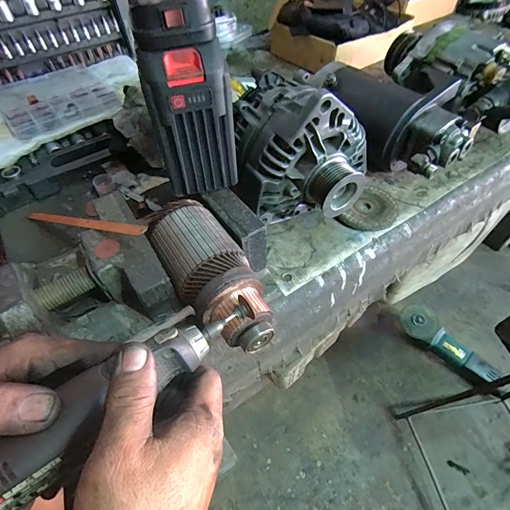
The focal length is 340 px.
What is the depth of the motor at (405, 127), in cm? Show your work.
Endpoints: (311, 79), (478, 126)
Real size ≈ 27.3 cm
Size in pixels = sqrt((478 - 311)^2 + (126 - 79)^2) = 173 px
Depth = focal length * real size / size in pixels = 340 * 27.3 / 173 = 53.7 cm
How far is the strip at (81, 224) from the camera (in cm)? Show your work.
Endpoints: (27, 217), (146, 231)
Real size ≈ 13.5 cm
Size in pixels = sqrt((146 - 27)^2 + (231 - 217)^2) = 120 px
Depth = focal length * real size / size in pixels = 340 * 13.5 / 120 = 38.2 cm
